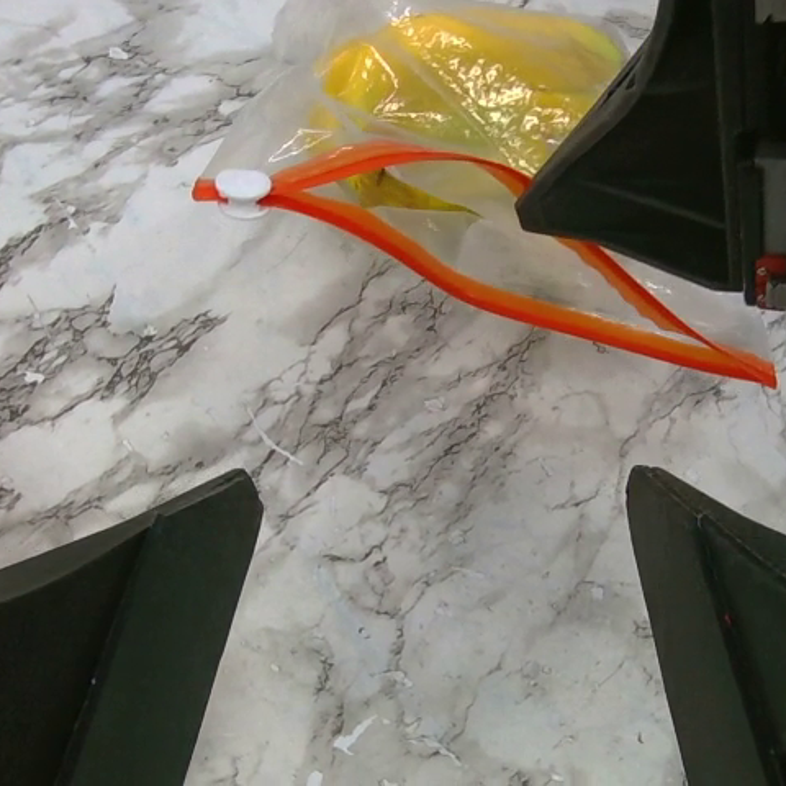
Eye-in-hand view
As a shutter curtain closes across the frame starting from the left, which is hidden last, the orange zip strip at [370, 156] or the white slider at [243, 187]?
the orange zip strip

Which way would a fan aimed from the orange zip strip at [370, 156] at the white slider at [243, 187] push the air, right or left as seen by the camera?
left

